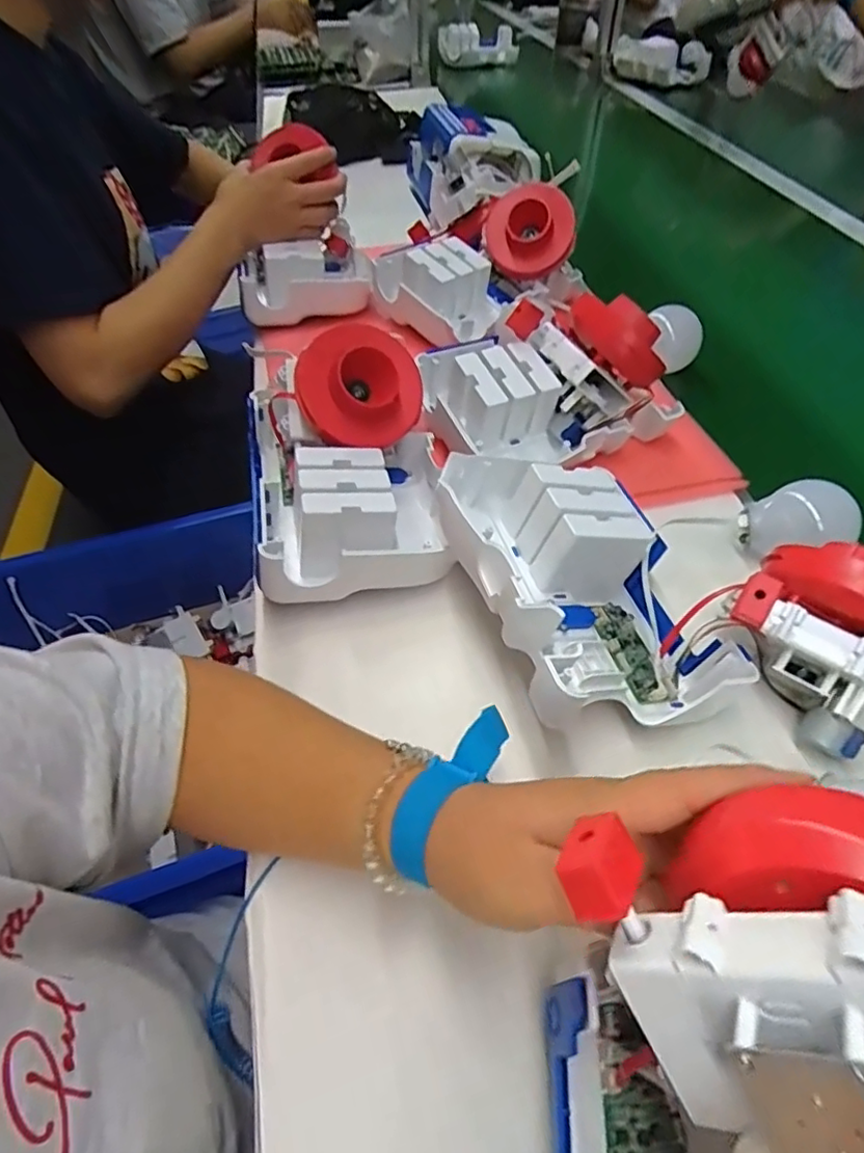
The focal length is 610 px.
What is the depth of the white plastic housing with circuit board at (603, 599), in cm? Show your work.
Opposite edges: (468, 454), (675, 725)
Real size ≈ 20.7 cm
Apparent size = √((675 - 468)² + (725 - 454)²) = 341 px
Distance from the camera = focal length · real size / apparent size = 610 · 20.7 / 341 = 37.0 cm
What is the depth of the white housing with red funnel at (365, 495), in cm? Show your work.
Opposite edges: (278, 350), (278, 604)
Real size ≈ 17.6 cm
Apparent size = 604 - 350 = 254 px
Distance from the camera = focal length · real size / apparent size = 610 · 17.6 / 254 = 42.3 cm
